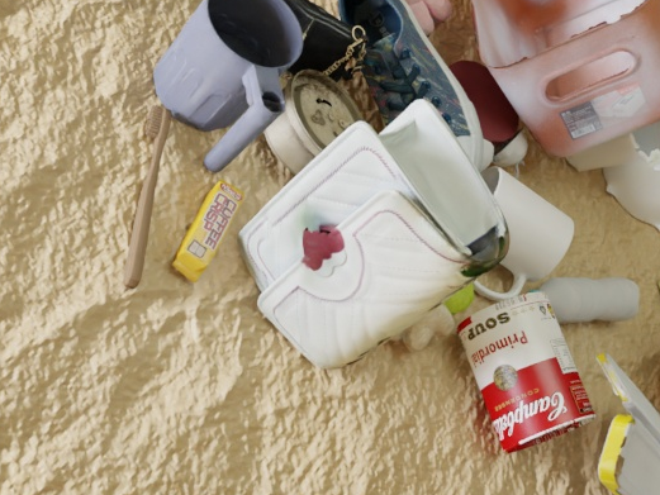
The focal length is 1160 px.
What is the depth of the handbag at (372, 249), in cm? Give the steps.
Edge pixels: (261, 313), (469, 158)
Real size parallel to the image plane ≈ 19.7 cm
Apparent size = sqrt((469 - 261)^2 + (313 - 158)^2) = 259 px
Distance = focal length * real size / apparent size = 1160 * 19.7 / 259 = 88.2 cm
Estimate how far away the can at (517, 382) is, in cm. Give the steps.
Edge pixels: (495, 304), (548, 439)
Real size parallel to the image plane ≈ 12.6 cm
Apparent size = sqrt((548 - 495)^2 + (439 - 304)^2) = 145 px
Distance = focal length * real size / apparent size = 1160 * 12.6 / 145 = 100.8 cm
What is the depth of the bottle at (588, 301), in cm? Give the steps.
Edge pixels: (538, 289), (639, 289)
Real size parallel to the image plane ≈ 9.9 cm
Apparent size = 639 - 538 = 101 px
Distance = focal length * real size / apparent size = 1160 * 9.9 / 101 = 113.7 cm
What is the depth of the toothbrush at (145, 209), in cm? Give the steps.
Edge pixels: (164, 107), (129, 289)
Real size parallel to the image plane ≈ 14.2 cm
Apparent size = sqrt((164 - 129)^2 + (289 - 107)^2) = 185 px
Distance = focal length * real size / apparent size = 1160 * 14.2 / 185 = 89.0 cm
